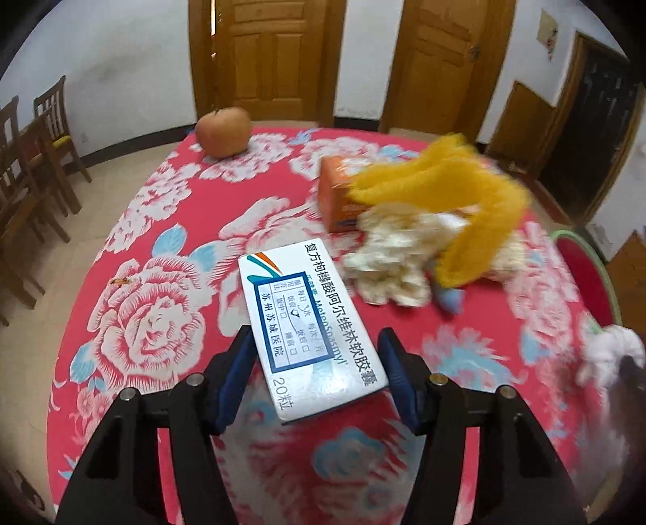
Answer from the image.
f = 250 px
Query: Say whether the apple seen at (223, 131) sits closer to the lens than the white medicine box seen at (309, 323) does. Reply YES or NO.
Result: NO
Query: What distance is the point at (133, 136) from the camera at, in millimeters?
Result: roughly 1320mm
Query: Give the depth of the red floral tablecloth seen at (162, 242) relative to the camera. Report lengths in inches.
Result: roughly 7.2in
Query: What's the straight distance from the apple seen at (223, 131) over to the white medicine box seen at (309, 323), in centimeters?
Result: roughly 24.4cm
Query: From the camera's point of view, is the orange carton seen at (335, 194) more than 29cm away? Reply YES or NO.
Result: NO
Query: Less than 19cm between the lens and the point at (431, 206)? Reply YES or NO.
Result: YES
